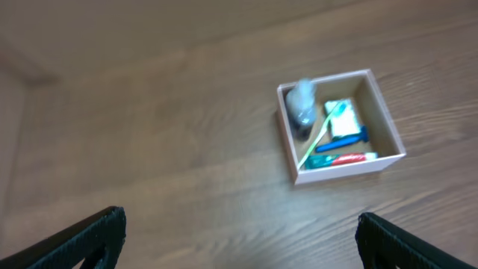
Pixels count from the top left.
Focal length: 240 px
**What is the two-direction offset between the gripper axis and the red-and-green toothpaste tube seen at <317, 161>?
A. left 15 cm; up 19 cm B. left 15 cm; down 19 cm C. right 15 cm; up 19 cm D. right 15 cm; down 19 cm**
D. right 15 cm; down 19 cm

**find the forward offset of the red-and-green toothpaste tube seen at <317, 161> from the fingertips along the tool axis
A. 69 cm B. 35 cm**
B. 35 cm

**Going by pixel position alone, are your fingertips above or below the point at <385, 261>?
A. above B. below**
A. above

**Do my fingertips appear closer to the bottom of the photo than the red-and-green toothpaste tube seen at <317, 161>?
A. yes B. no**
A. yes

